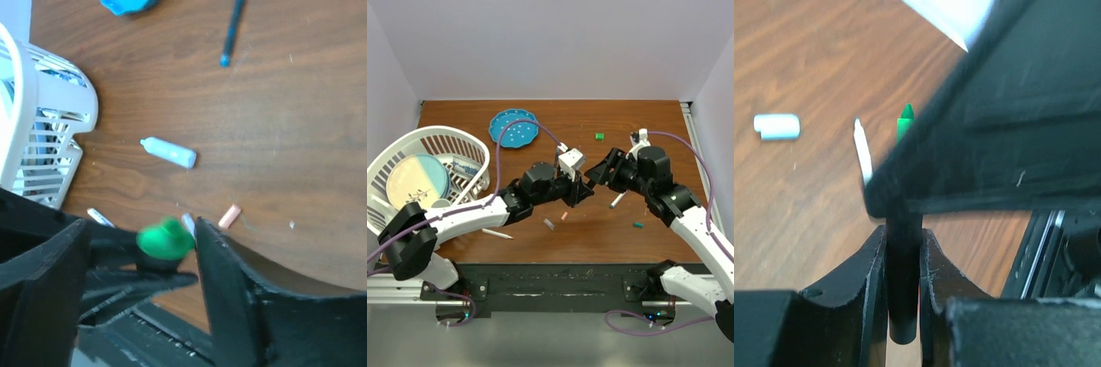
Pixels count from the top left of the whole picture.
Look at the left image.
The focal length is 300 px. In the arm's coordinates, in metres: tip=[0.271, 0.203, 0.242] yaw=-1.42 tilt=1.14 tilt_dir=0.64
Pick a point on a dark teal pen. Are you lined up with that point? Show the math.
Dark teal pen: at (231, 31)
Going straight down, the gripper lands at: (299, 214)
Offset right in the image ~ -0.062 m
Offset up in the image ~ 0.215 m
Image right, in the arm's axes = (cos(yaw), sin(yaw)) = (cos(-1.42), sin(-1.42)) = (0.150, -0.989)
Image up, in the arm's axes = (-sin(yaw), cos(yaw)) = (0.989, 0.150)
Move = offset right * image right + offset up * image up = -0.062 * (0.150, -0.989) + 0.215 * (0.989, 0.150) = (0.203, 0.094) m
New position = tip + move = (0.271, 0.203) + (0.203, 0.094) = (0.474, 0.297) m
Distance to move = sqrt(0.203**2 + 0.094**2) = 0.224 m
Lined up (within 0.02 m)? 0.224 >= 0.02, so no
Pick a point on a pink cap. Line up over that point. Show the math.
Pink cap: at (229, 216)
Going straight down, the gripper lands at: (299, 214)
Offset right in the image ~ -0.073 m
Offset up in the image ~ -0.004 m
Image right, in the arm's axes = (cos(yaw), sin(yaw)) = (cos(-1.42), sin(-1.42)) = (0.150, -0.989)
Image up, in the arm's axes = (-sin(yaw), cos(yaw)) = (0.989, 0.150)
Move = offset right * image right + offset up * image up = -0.073 * (0.150, -0.989) + (-0.004) * (0.989, 0.150) = (-0.015, 0.072) m
New position = tip + move = (0.271, 0.203) + (-0.015, 0.072) = (0.256, 0.275) m
Distance to move = sqrt((-0.015)**2 + 0.072**2) = 0.074 m
Lined up already (within 0.02 m)? 0.074 >= 0.02, so no
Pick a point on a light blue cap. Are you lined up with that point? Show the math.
Light blue cap: at (169, 152)
Going straight down, the gripper lands at: (299, 214)
Offset right in the image ~ -0.157 m
Offset up in the image ~ 0.081 m
Image right, in the arm's axes = (cos(yaw), sin(yaw)) = (cos(-1.42), sin(-1.42)) = (0.150, -0.989)
Image up, in the arm's axes = (-sin(yaw), cos(yaw)) = (0.989, 0.150)
Move = offset right * image right + offset up * image up = -0.157 * (0.150, -0.989) + 0.081 * (0.989, 0.150) = (0.057, 0.167) m
New position = tip + move = (0.271, 0.203) + (0.057, 0.167) = (0.328, 0.370) m
Distance to move = sqrt(0.057**2 + 0.167**2) = 0.176 m
Lined up (within 0.02 m)? 0.176 >= 0.02, so no
